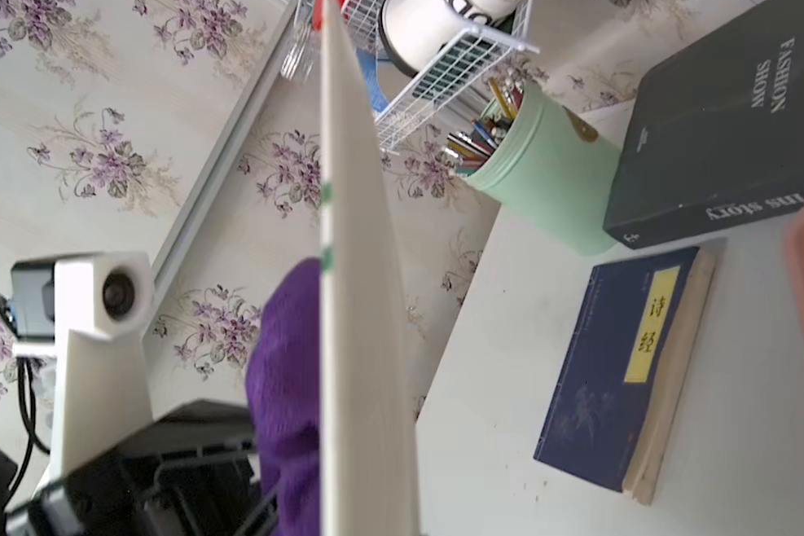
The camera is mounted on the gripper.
Q1. how big is the blue book near [643, 307] lengthwise
[1] 26 centimetres [2] 19 centimetres
A1. [2] 19 centimetres

